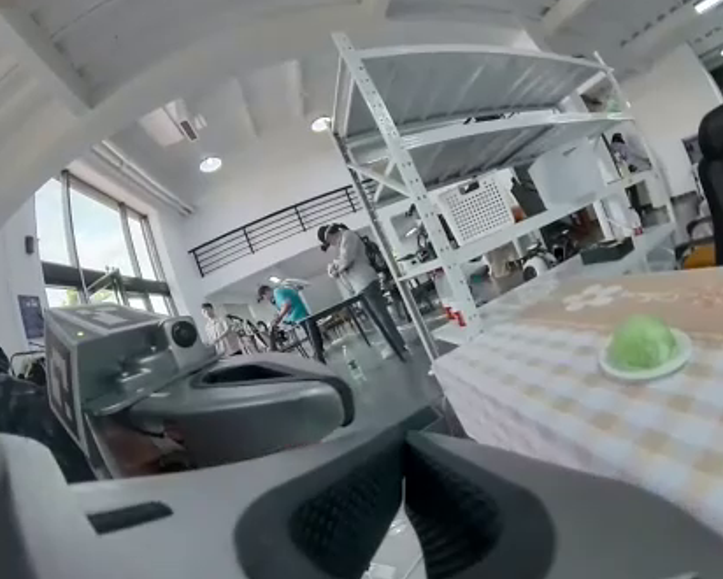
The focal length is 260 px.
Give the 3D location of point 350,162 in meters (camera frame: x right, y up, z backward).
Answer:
(-0.073, 0.674, -1.340)

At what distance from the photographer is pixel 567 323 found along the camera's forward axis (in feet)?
1.682

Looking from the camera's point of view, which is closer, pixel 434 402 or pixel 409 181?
pixel 409 181

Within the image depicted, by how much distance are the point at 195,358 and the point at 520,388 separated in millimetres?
474

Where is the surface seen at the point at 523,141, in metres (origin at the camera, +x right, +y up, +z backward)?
(0.882, 0.853, -1.200)

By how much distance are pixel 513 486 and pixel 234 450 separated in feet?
0.369

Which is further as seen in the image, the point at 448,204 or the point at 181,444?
the point at 448,204

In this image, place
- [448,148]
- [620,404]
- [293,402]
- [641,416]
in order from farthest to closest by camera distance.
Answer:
[448,148], [620,404], [641,416], [293,402]

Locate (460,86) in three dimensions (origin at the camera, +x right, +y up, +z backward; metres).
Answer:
(0.503, 1.126, -1.181)

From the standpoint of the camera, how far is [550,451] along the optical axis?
289 mm

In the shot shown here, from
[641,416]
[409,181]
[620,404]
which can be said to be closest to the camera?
[641,416]

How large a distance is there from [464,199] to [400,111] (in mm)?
781

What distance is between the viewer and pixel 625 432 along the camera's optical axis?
19.0 centimetres

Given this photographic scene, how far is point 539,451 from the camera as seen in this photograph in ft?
1.047

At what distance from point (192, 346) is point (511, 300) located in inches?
52.72

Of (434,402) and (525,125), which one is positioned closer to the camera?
(525,125)

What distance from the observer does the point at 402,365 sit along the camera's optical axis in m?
2.340

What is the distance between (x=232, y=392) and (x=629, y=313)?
0.682 metres

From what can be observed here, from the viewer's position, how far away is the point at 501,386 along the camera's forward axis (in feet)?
1.428

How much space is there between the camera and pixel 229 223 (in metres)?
5.604

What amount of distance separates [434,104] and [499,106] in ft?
2.104

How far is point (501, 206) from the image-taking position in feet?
2.786

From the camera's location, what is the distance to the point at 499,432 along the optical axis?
455mm
